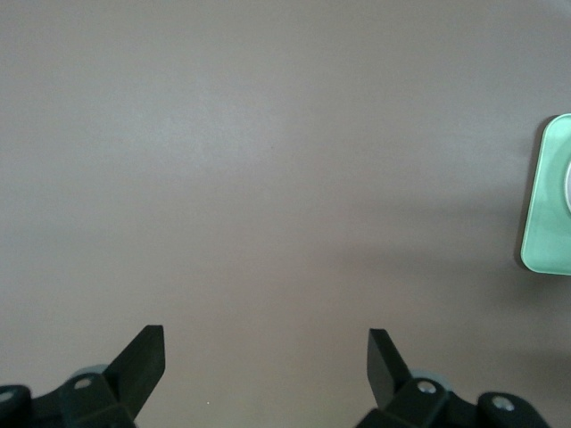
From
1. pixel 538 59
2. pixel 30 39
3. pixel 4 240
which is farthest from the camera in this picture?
pixel 4 240

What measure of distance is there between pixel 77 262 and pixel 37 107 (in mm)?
291

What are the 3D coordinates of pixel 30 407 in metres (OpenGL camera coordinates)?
(-0.074, -0.055, -0.099)

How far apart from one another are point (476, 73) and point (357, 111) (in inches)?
7.93

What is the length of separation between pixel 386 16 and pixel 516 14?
20.2 centimetres

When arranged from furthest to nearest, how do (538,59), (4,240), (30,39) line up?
1. (4,240)
2. (30,39)
3. (538,59)

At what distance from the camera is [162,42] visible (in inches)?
23.04

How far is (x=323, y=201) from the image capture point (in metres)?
0.608

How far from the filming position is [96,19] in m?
0.586

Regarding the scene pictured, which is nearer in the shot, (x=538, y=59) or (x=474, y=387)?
(x=538, y=59)

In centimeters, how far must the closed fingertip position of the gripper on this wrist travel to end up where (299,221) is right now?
45.6

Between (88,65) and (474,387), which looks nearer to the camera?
(88,65)

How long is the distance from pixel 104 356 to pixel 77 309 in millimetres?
107

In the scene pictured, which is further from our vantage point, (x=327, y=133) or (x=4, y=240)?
(x=4, y=240)

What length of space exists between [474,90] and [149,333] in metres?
0.616

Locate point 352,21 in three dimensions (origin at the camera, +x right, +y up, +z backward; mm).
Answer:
(106, 321, -562)

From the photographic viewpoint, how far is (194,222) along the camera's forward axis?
0.628m

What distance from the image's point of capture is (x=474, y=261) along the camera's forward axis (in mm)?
607

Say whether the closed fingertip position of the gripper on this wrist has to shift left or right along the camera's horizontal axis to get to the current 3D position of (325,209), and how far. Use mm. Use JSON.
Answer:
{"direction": "right", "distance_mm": 75}

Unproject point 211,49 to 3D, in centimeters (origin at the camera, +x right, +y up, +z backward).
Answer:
(-13.1, 28.5, -58.2)

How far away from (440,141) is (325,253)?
27.4 centimetres

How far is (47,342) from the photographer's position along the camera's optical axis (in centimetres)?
68.4

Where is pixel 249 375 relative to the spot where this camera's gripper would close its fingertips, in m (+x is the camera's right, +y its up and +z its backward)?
(-0.065, -0.244, -0.502)

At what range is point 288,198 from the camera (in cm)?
61.1

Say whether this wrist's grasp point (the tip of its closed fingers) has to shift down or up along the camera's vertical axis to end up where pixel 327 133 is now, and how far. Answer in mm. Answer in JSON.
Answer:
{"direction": "up", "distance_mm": 207}

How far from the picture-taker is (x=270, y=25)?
57.1 centimetres

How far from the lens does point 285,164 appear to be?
603 mm
